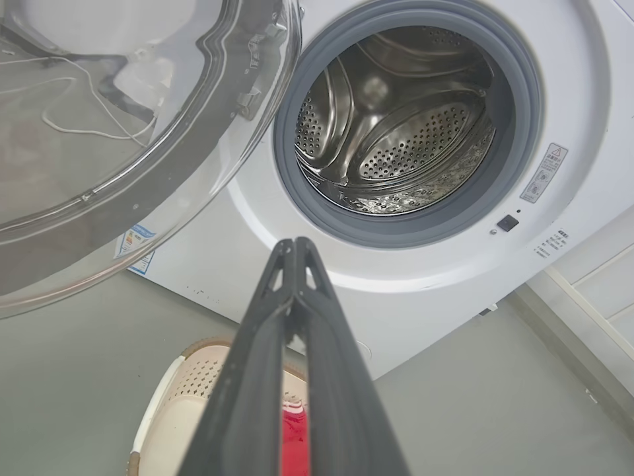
How far into the scene is the surface at x=477, y=345, counting from the camera? Use centimeters. -> 119 centimeters
How far into the scene is the surface at x=412, y=424, counting from the camera? Use centimeters. -> 77 centimeters
How far into the scene is the surface at x=613, y=188, counting from the camera? Use centimeters. -> 43 centimeters
How far into the scene is the surface at x=350, y=63, counting from the camera? Use centimeters. -> 71 centimeters
How far into the scene is the surface at x=619, y=313, counting from the camera? Use centimeters. -> 155 centimeters
How far into the scene is the surface at x=543, y=98, counting from the camera? Use centimeters. -> 39 centimeters
Guess how far the surface at x=631, y=357 is from the lens. Use centimeters. -> 152 centimeters
In three-dimensional space, how far apart are the surface at x=412, y=424 and the surface at x=619, y=313? Use centimeters. -> 143 centimeters
